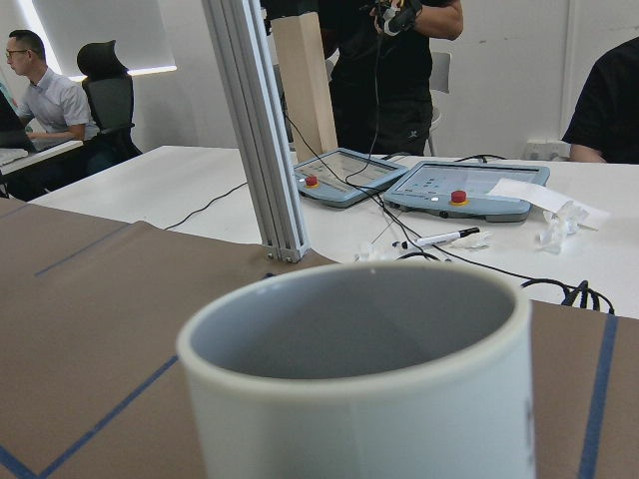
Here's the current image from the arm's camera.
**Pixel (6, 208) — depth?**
44.4in

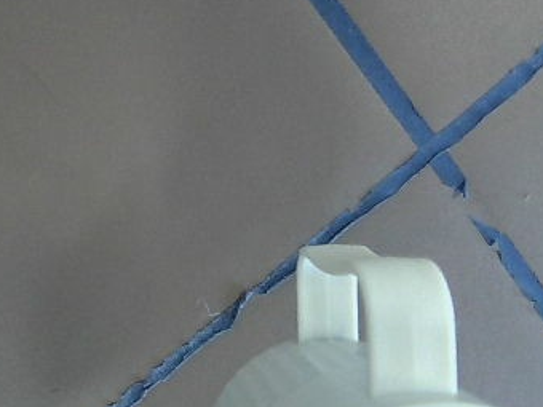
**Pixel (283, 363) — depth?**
7.9in

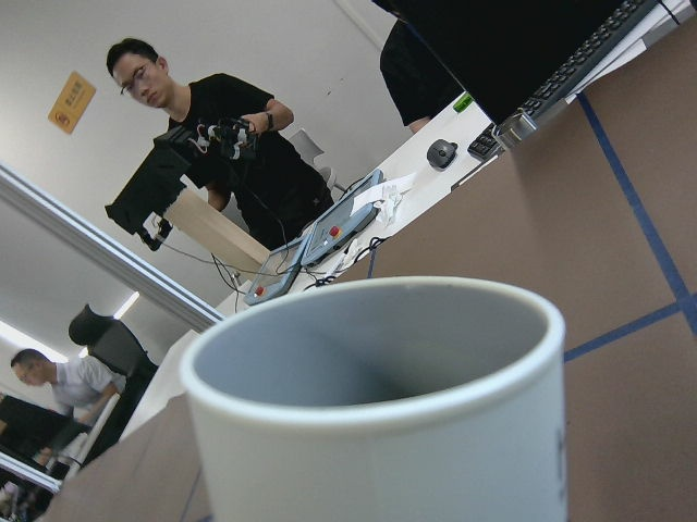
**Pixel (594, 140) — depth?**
23.2in

